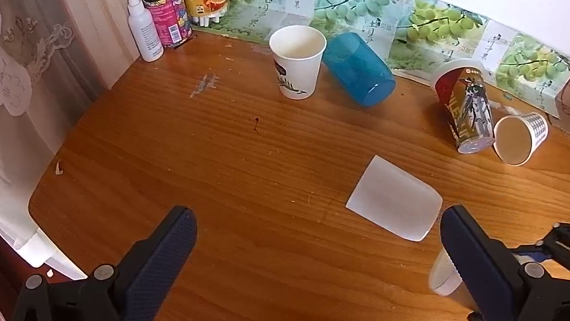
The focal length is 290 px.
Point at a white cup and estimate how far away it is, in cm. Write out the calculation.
Location: (394, 205)
Opposite edges: (382, 227), (412, 175)
Span in pixels = sqrt((412 - 382)**2 + (227 - 175)**2) = 60 px
Physical span ~ 6.2 cm
Depth = focal length * physical span / span in pixels = 290 * 6.2 / 60 = 30.0 cm
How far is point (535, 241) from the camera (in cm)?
29.5
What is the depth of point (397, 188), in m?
0.283
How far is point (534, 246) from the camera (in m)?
0.209
